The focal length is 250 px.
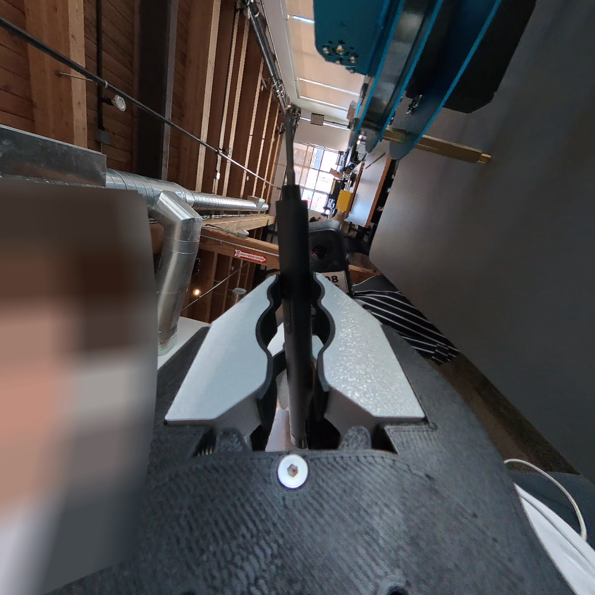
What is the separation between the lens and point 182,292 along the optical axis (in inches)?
116.63

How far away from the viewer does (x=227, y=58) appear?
4060 millimetres

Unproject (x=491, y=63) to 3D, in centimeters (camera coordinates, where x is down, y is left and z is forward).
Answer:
(-10.7, -8.9, 11.5)

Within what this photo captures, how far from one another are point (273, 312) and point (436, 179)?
0.18 meters

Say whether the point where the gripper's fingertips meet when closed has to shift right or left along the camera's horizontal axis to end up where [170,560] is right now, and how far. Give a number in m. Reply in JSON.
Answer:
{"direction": "left", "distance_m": 0.019}

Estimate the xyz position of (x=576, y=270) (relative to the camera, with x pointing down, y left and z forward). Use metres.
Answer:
(-0.008, -0.086, 0.077)

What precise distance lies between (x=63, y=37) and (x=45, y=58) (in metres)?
0.20

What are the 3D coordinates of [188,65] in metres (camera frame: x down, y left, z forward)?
(-3.243, 1.521, 3.495)

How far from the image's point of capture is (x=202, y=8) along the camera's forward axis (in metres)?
3.29

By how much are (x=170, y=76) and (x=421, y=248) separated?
3776 mm

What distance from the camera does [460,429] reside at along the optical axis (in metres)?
0.06

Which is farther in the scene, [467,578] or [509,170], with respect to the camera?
[509,170]

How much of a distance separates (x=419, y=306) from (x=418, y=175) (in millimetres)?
141

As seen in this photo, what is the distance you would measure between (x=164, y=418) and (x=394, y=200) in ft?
1.00

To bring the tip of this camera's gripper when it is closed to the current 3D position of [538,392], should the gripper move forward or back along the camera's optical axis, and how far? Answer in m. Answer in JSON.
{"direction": "back", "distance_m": 0.074}

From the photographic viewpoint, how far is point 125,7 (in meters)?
2.41

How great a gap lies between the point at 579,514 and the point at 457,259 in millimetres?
278

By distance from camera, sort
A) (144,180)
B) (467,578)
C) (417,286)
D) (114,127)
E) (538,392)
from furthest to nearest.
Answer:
(114,127), (144,180), (417,286), (538,392), (467,578)

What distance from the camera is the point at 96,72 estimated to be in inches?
90.85

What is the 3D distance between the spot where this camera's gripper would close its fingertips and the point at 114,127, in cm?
359.2

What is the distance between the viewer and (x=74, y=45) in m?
1.78

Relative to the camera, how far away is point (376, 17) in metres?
0.09

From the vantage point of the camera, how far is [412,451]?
5.7 centimetres

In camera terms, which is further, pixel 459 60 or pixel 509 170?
pixel 509 170

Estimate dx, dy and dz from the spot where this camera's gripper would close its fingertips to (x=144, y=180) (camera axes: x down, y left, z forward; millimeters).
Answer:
(-1101, 1455, 2224)

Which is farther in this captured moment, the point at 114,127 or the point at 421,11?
the point at 114,127

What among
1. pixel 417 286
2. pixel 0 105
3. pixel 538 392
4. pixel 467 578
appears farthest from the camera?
pixel 0 105
